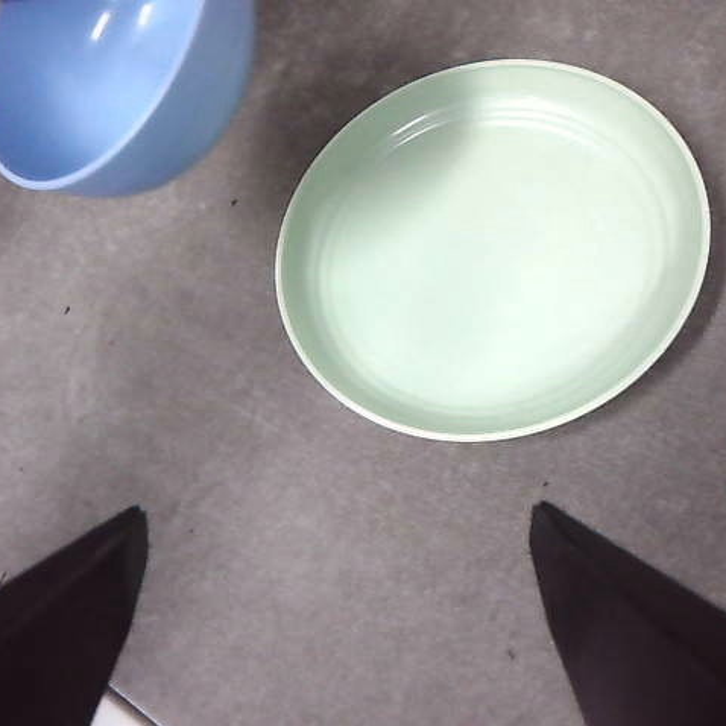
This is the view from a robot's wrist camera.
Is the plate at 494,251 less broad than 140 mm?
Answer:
no
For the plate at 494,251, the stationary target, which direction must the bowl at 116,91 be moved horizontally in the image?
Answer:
right
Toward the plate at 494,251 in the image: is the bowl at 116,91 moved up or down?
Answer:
down
